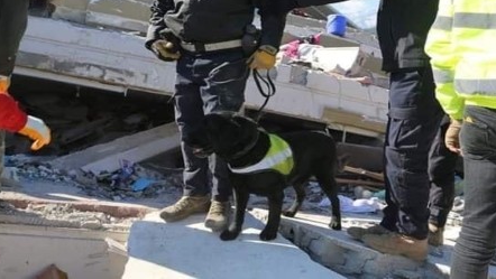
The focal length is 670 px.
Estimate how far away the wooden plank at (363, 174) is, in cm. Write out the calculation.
Endpoints: (343, 168), (384, 178)
Physical span ≈ 36.7 cm
Span in pixels = √((384 − 343)² + (178 − 168)²) = 42 px
Depth = focal length × physical span ÷ span in pixels = 670 × 36.7 ÷ 42 = 585.5 cm
